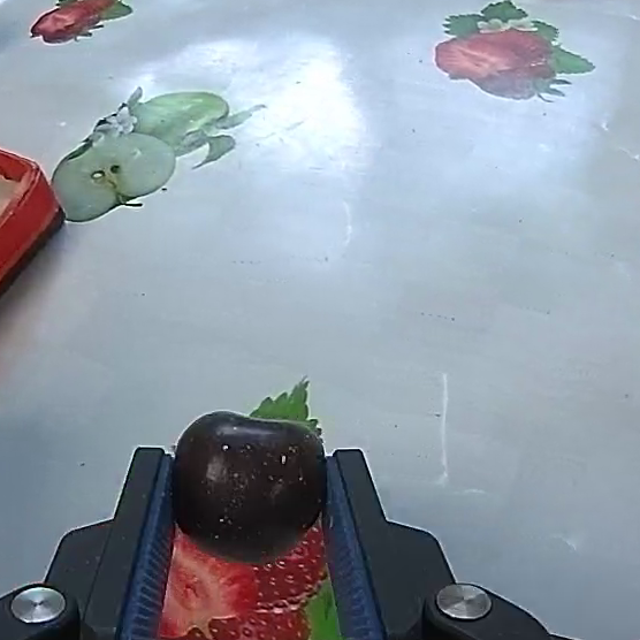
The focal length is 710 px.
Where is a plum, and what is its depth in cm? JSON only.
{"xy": [246, 479], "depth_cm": 11.7}
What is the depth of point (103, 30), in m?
0.399
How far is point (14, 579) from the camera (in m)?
0.187
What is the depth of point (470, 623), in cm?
7.2
